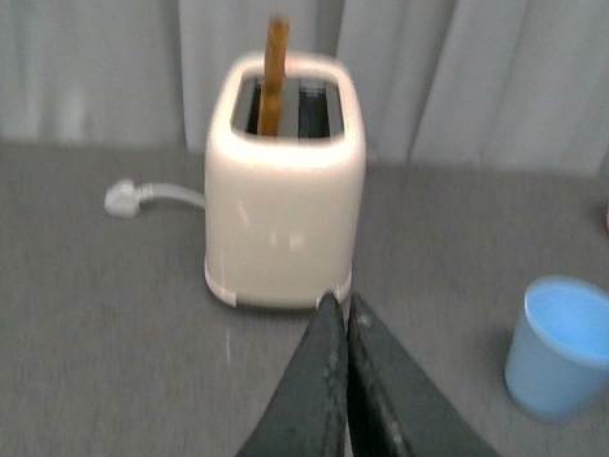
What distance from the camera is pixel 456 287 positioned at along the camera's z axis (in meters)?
0.519

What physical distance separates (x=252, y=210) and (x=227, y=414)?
15.2 cm

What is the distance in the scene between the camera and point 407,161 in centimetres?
72.0

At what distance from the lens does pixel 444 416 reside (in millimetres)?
69

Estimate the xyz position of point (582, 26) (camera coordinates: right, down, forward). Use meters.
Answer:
(0.322, -0.234, 0.598)

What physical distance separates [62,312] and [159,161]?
27.3 cm

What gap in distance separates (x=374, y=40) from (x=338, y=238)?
0.309 meters

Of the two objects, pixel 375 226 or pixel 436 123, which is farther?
pixel 436 123

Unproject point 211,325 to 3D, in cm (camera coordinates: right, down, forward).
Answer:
(-8.2, 8.4, 45.2)

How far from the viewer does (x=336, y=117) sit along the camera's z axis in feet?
1.435

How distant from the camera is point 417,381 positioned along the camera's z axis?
0.075 m

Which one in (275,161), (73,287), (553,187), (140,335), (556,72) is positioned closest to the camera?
(275,161)

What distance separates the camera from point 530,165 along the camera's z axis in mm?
717

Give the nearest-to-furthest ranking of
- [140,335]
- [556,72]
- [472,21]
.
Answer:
[140,335], [472,21], [556,72]

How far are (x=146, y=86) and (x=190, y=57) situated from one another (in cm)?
7.4

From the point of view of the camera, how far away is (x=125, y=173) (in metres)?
0.641

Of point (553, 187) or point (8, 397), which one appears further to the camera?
point (553, 187)

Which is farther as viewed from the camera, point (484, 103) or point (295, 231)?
point (484, 103)

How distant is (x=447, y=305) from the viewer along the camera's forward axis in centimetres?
49.8

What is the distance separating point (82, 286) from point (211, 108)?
296 mm

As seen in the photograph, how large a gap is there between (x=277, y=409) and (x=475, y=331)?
1.445 ft

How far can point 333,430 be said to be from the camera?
0.066 metres

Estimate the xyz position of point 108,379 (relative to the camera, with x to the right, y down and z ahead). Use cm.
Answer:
(-15.2, 11.7, 40.0)
